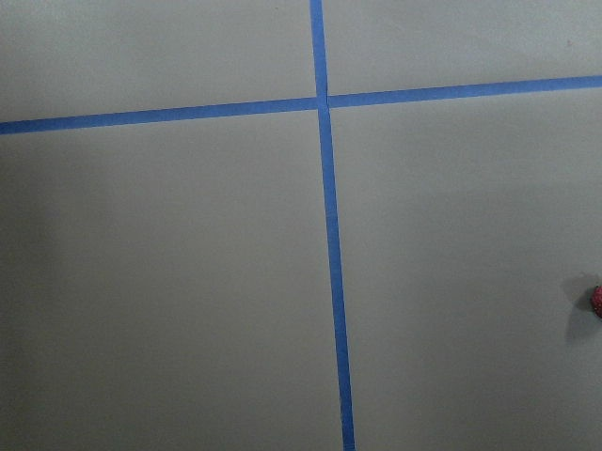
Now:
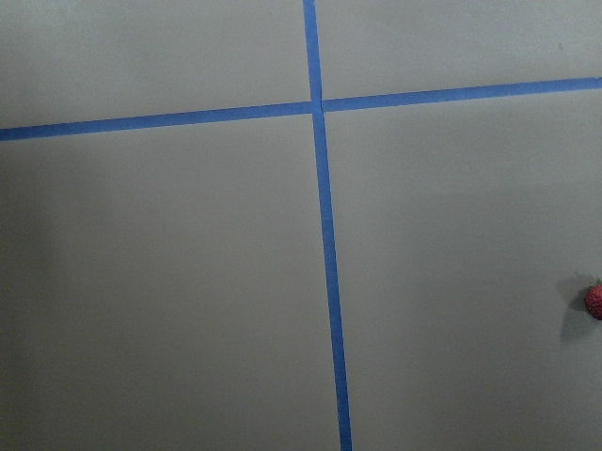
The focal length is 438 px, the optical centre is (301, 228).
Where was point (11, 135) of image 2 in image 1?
[12, 129]
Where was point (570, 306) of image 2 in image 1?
[576, 306]
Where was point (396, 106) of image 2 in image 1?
[402, 103]
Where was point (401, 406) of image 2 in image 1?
[404, 405]
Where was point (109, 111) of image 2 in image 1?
[112, 105]
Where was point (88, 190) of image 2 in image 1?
[90, 185]
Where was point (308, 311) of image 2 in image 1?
[312, 309]
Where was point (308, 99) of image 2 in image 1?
[314, 94]
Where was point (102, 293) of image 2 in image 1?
[103, 289]
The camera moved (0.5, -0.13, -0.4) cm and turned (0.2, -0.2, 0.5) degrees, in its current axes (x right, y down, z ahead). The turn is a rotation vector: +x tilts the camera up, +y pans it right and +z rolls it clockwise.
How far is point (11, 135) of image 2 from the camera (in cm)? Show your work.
Match in image 1: (12, 129)
Lens distortion: small
Corrected for the turn = (12, 129) rotated by (-0.2, 0.2, -0.5) degrees = (14, 133)
Shift in x = 14 - 11 = 3 px, too small to triangulate
Estimated depth ~ 35.9 cm
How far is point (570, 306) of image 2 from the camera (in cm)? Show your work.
Match in image 1: (576, 306)
Lens distortion: small
Corrected for the turn = (576, 306) rotated by (-0.2, 0.2, -0.5) degrees = (579, 305)
Shift in x = 579 - 570 = 9 px, too small to triangulate
Estimated depth ~ 36.9 cm
